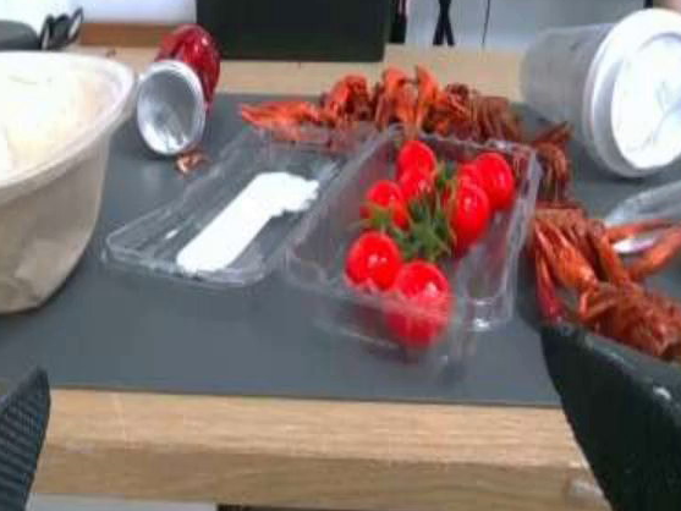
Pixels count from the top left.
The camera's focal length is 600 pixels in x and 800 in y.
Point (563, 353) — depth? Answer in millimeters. 119 mm
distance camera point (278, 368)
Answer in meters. 0.266 m
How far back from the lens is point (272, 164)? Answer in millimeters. 435 mm
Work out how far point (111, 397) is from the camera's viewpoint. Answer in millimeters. 242 mm
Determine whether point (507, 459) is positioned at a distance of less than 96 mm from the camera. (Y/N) N
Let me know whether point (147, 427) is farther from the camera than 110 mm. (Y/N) Y
